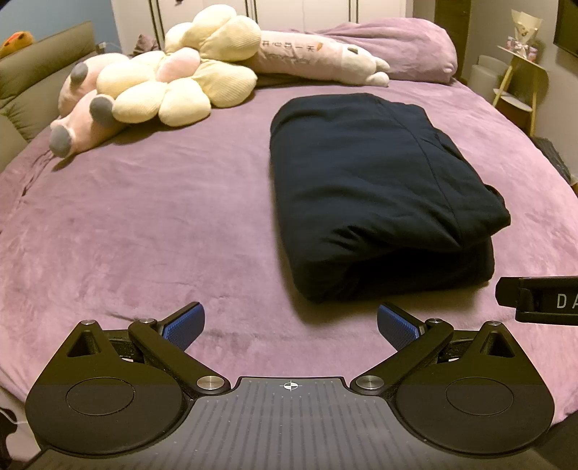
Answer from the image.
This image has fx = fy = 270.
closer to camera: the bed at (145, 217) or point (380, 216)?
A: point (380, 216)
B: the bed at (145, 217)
A
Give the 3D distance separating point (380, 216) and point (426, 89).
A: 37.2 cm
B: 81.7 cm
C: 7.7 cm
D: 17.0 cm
B
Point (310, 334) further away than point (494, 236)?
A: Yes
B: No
B
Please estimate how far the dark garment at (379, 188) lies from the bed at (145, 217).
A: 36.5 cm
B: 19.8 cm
A
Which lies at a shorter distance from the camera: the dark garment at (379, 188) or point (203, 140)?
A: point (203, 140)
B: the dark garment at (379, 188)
B
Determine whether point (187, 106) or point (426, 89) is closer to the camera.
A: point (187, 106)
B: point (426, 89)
A
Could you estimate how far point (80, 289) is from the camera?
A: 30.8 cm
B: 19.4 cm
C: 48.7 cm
A
